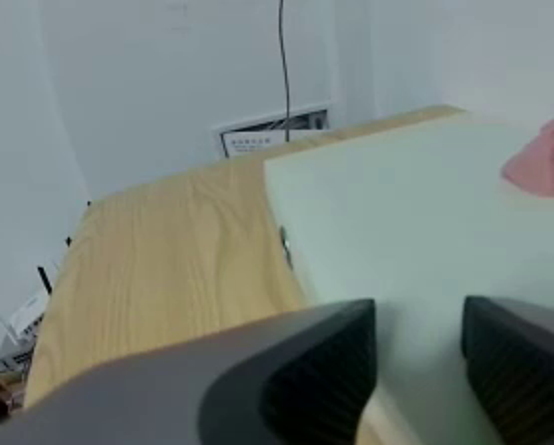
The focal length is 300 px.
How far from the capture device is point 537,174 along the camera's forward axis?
0.470 ft

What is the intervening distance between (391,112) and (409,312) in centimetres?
69.8

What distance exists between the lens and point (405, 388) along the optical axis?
102 millimetres

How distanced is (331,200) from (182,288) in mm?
154

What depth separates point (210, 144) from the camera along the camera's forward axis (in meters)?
0.792

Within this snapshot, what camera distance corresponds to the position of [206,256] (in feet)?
0.935

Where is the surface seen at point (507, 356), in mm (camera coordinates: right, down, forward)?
(60, 43, 68)

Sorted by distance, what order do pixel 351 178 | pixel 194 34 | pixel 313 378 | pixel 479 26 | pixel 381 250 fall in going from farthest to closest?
pixel 194 34 → pixel 479 26 → pixel 351 178 → pixel 381 250 → pixel 313 378

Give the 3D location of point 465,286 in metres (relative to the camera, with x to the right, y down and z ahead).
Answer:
(0.074, 0.031, 0.110)

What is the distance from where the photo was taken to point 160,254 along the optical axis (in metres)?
0.304

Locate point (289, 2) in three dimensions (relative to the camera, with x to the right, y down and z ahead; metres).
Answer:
(-0.010, -0.509, 0.621)

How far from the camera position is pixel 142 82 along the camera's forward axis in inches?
26.85

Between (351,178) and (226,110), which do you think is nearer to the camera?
(351,178)

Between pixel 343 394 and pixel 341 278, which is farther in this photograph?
pixel 341 278

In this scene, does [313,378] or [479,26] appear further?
[479,26]

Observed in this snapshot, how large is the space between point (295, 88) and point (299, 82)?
0.019 metres

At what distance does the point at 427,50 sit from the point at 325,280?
21.89 inches

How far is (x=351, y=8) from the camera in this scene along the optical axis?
617 mm

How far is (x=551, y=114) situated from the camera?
27.0 centimetres

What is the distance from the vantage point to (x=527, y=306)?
7.7 centimetres

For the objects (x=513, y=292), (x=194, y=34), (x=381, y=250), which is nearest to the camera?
(x=513, y=292)

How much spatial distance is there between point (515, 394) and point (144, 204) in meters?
0.405

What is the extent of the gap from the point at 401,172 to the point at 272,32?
0.655m
